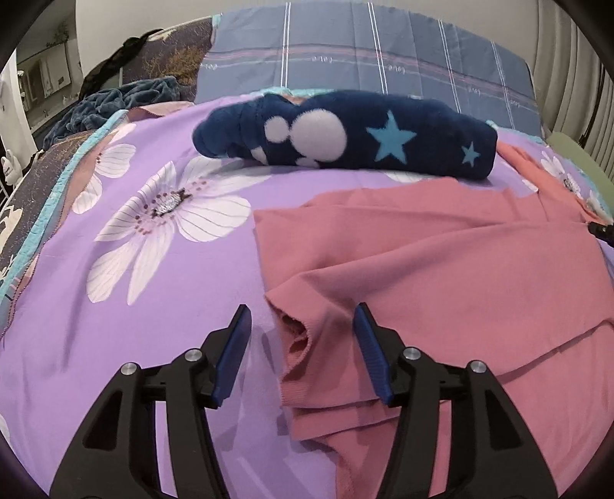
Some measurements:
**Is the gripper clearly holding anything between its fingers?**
No, its fingers are open

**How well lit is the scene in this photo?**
The scene is evenly and fairly brightly lit, so colours and patterns are easy to see.

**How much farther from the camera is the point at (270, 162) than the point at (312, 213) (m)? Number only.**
0.109

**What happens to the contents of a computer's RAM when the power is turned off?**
Ordinary RAM loses its contents when the power is turned off.

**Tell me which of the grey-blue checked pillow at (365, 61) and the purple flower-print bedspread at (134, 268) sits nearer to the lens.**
purple flower-print bedspread

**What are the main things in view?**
There is a pink cloth, a rolled dark blue fabric with stars, a purple floral bedspread, a grey-blue pillow and two black gripper fingers.

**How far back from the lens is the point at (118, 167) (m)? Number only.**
0.298

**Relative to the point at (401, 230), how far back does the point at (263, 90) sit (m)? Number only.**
0.382

